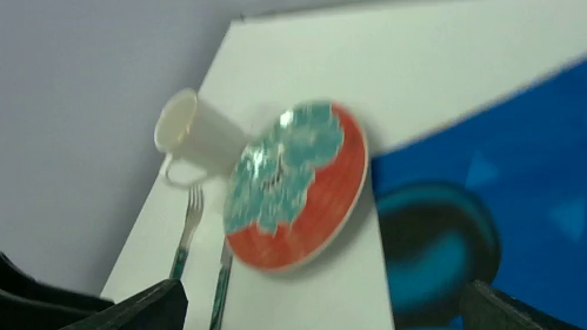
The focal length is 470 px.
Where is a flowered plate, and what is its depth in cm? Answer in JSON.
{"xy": [297, 179], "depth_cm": 51.6}
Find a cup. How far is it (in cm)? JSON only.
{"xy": [195, 134], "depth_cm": 56.9}
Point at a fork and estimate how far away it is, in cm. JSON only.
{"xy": [195, 208], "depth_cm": 64.7}
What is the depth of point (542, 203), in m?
0.349
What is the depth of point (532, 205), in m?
0.354
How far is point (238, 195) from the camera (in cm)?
56.7
